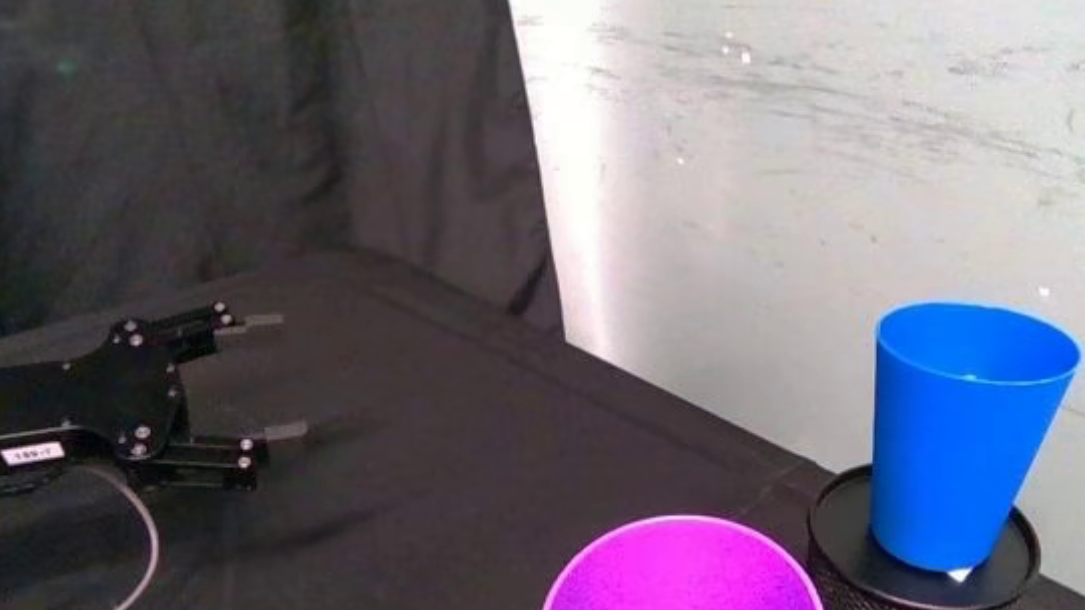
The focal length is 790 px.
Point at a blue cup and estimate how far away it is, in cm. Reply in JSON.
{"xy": [941, 376], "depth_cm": 23.9}
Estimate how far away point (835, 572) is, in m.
0.29
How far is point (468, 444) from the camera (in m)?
0.53
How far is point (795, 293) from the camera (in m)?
0.81
